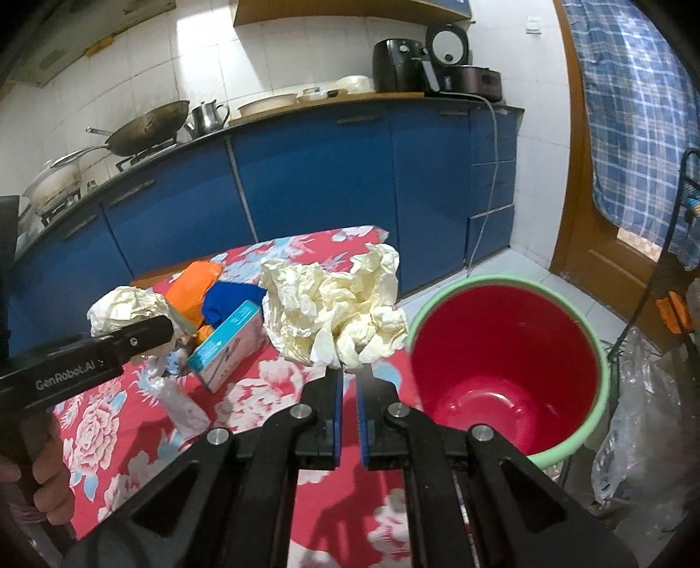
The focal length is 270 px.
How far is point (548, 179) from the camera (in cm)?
92.6
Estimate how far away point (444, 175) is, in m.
0.884
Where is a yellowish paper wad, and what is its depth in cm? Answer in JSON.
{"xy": [337, 306], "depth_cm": 10.1}
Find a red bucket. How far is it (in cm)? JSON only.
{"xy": [503, 349], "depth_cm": 37.5}
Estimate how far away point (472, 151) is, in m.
0.886
